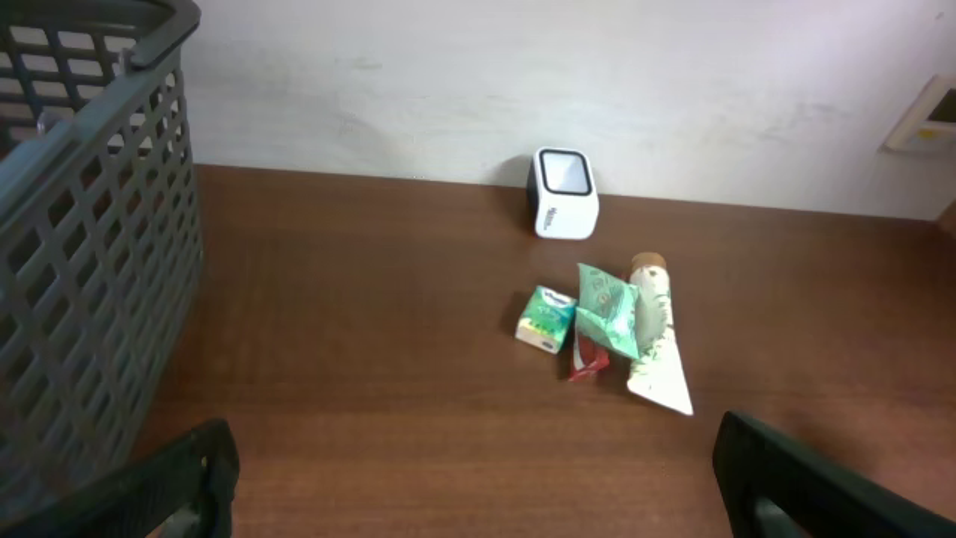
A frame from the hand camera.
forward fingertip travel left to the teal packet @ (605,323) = 359 millimetres
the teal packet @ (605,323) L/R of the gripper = right
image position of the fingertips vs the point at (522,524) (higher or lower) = higher
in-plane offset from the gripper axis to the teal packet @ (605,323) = right 132 millimetres and down 200 millimetres
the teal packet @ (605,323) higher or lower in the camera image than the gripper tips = higher
